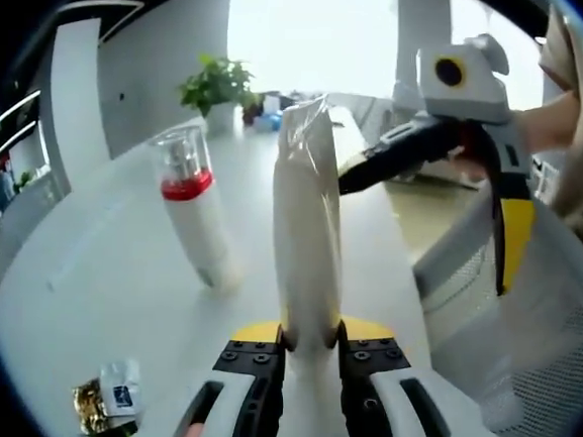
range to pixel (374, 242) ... 272mm
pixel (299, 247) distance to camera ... 73mm
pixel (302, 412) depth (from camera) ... 116mm
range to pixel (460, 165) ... 148mm
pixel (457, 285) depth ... 194mm
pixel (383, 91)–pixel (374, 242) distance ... 2160mm
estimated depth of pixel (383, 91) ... 1759mm
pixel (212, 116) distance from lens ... 770mm
